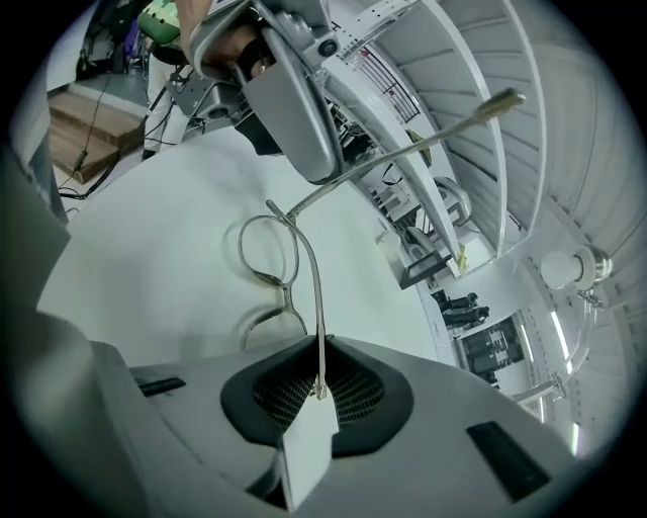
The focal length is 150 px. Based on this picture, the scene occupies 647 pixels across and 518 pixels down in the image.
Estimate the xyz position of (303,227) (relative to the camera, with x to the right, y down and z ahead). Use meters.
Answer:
(-0.024, -0.040, 0.187)

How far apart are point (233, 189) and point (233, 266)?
3.50 inches

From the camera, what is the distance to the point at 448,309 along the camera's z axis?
6.575 ft

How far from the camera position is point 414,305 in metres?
0.338

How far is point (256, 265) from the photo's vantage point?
0.116m

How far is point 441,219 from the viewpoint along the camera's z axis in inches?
26.55

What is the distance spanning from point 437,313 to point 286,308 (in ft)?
4.667

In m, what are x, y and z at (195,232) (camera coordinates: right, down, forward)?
(-0.094, -0.020, 0.092)

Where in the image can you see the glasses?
[272,253]

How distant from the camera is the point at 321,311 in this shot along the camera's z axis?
0.133m

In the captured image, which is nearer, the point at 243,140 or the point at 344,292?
the point at 344,292

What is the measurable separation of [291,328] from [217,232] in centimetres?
9.5

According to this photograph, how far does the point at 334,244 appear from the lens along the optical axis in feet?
0.705

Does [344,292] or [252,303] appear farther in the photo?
[344,292]

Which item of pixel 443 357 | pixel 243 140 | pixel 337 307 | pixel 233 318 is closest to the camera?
pixel 233 318

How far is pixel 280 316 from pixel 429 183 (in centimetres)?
73.2

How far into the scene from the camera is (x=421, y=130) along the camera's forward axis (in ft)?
10.371

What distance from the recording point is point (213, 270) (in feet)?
0.298
